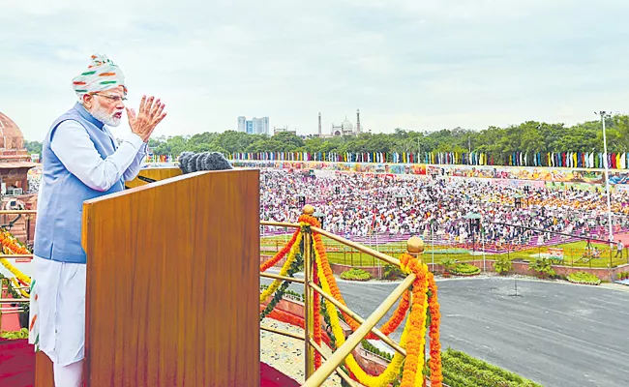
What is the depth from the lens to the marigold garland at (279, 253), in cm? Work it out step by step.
Opposite edges: (260, 271), (300, 232)
Real size parallel to the image plane ≈ 38.2 cm
Apparent size = √((300 − 260)² + (271 − 232)²) = 56 px
Focal length ≈ 460 px
Depth = focal length × real size / apparent size = 460 × 38.2 / 56 = 313.8 cm
